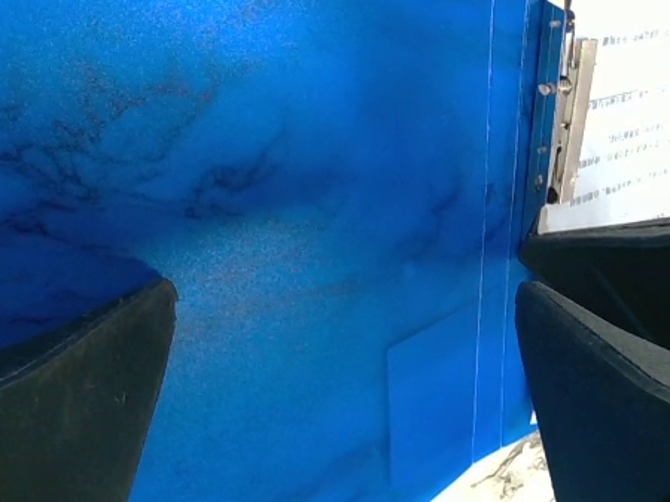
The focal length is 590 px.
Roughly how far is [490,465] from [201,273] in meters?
0.207

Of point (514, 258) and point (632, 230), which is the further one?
point (514, 258)

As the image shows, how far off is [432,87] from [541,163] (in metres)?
0.070

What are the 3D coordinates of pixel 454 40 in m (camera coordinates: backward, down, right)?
(-0.187, -0.069, 0.040)

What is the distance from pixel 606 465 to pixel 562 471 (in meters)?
0.023

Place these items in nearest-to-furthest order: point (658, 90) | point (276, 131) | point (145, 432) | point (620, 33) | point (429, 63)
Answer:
point (145, 432) → point (276, 131) → point (429, 63) → point (620, 33) → point (658, 90)

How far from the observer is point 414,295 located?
21.8cm

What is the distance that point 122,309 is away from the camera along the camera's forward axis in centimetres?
12.5

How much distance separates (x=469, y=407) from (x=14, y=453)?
0.705ft

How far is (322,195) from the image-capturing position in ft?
0.580

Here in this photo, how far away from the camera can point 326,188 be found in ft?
0.581

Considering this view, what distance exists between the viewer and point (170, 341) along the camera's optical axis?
0.501 ft

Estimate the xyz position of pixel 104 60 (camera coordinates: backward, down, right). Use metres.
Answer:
(-0.129, -0.042, -0.051)

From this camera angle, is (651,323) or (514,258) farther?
(514,258)

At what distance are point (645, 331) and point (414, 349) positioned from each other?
0.274ft

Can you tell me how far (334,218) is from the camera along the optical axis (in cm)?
18.3

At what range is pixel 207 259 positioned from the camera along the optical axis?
161 mm

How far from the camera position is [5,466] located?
0.277ft

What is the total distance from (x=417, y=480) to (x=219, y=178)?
0.174 metres

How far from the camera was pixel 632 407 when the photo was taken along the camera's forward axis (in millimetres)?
84

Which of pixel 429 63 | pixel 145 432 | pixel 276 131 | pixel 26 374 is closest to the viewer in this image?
pixel 26 374

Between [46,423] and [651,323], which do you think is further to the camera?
[651,323]

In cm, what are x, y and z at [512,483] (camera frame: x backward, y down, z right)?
(-32.3, 12.8, 9.9)
